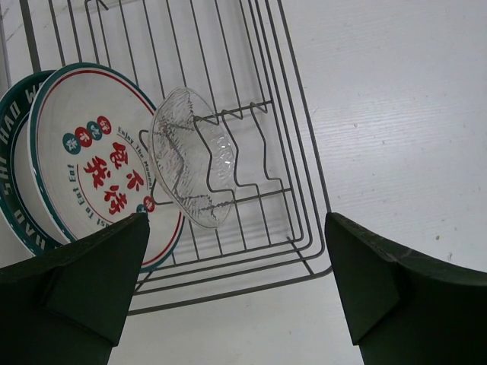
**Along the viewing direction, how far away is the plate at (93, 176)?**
approx. 0.261 m

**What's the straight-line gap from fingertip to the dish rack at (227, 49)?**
approx. 0.306 m

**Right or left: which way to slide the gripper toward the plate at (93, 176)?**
left

